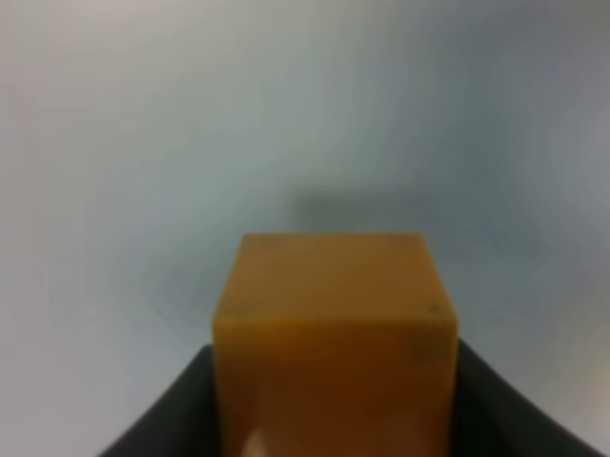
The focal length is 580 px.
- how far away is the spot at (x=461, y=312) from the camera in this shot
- 18.7 cm
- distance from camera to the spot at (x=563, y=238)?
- 17.8 cm
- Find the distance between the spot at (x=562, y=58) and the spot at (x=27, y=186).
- 14.8 cm
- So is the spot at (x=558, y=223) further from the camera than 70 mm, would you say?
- yes
